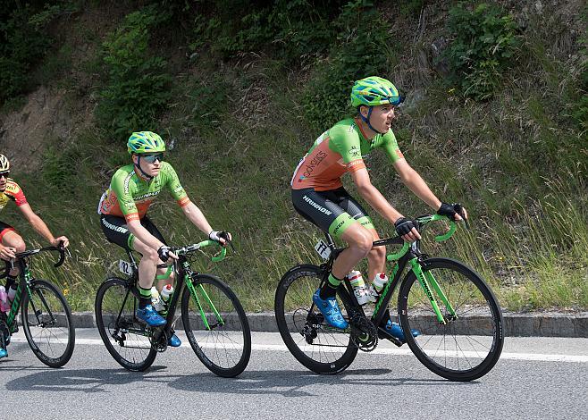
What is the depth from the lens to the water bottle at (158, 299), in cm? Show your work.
Edge pixels: (151, 287), (162, 311)
Physical size parallel to the image plane ≈ 22.2 cm
Size in pixels = √((162 − 151)² + (311 − 287)²) = 26 px
Focal length ≈ 1710 px
Depth = focal length × physical size ÷ size in pixels = 1710 × 22.2 ÷ 26 = 1460.1 cm
